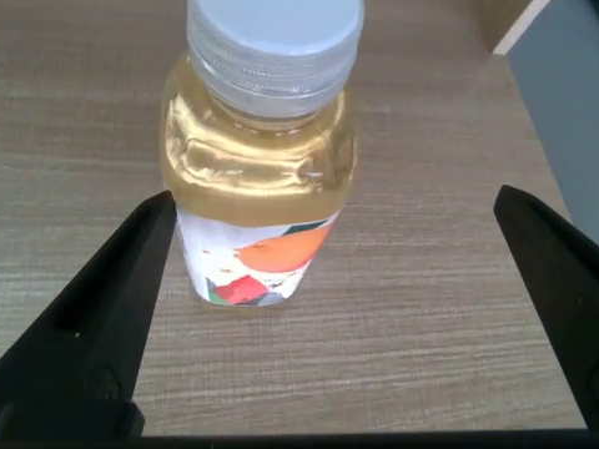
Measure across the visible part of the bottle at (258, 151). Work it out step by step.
Physical size ≈ 5.8 cm
Edges: (161, 146), (355, 156)
Size in pixels = √((355 − 161)² + (156 − 146)²) = 194 px
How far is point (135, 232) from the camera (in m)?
0.099
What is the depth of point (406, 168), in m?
0.308
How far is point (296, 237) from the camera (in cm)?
13.8
